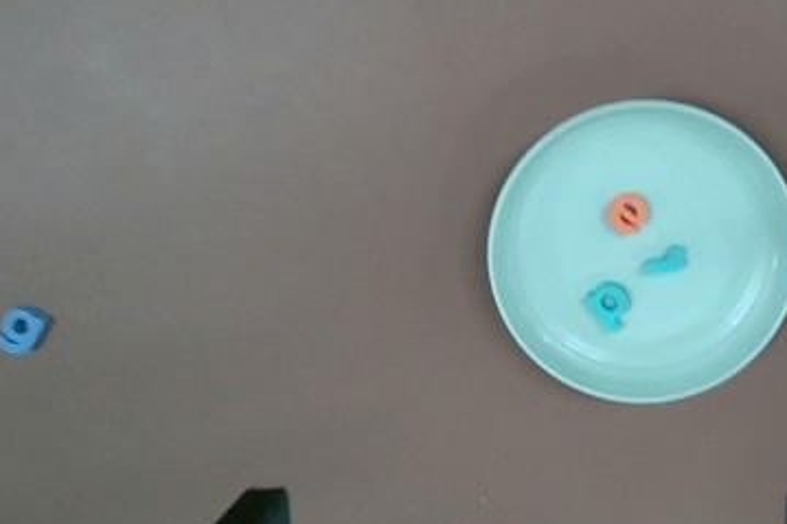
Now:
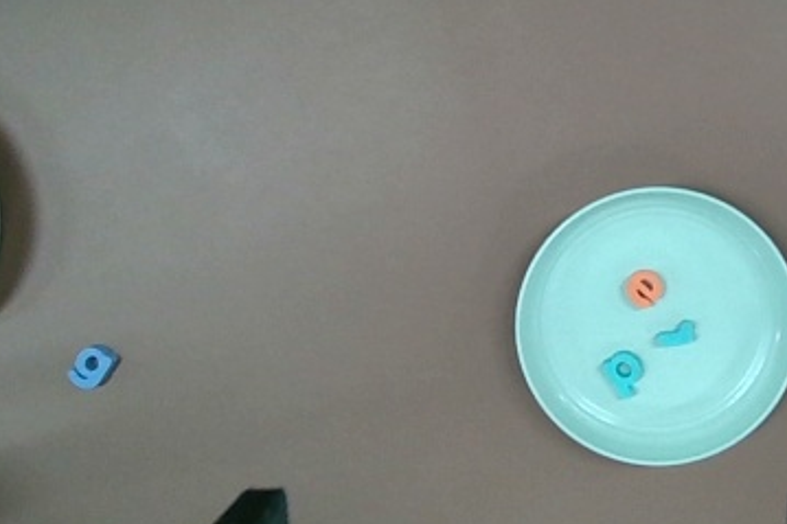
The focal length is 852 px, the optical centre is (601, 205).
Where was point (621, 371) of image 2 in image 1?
[607, 304]
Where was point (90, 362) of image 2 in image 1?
[19, 326]
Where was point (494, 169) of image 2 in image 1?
[453, 89]
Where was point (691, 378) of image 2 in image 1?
[683, 307]
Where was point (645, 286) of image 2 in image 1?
[629, 210]
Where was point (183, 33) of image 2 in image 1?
out of view
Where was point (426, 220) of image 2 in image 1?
[381, 149]
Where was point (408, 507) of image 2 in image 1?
[385, 458]
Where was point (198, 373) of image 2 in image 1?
[141, 331]
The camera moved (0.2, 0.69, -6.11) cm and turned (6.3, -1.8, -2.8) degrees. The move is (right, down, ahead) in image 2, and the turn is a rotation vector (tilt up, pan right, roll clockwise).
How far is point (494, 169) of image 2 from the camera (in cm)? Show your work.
Match in image 1: (453, 89)
Lens distortion: small
With the camera's turn undone = (453, 89) rotated by (-6.3, 1.8, 2.8) degrees = (485, 177)
Disparity in x = 485 - 494 = -9 px, too small to triangulate
Estimated depth ≈ 60.5 cm
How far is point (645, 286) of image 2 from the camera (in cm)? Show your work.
Match in image 1: (629, 210)
Lens distortion: small
With the camera's turn undone = (629, 210) rotated by (-6.3, 1.8, 2.8) degrees = (654, 306)
Disparity in y = 306 - 286 = 20 px
Pixels from centre = 306 - 205 = 101 px
Depth = (focal length * move down - pixels from centre * move ahead) / disparity = (852 * 0.69 - 101 * (-6.11)) / 20 = (587.88 - (-617.11)) / 20 = 1204.99 / 20 = 60.2 cm
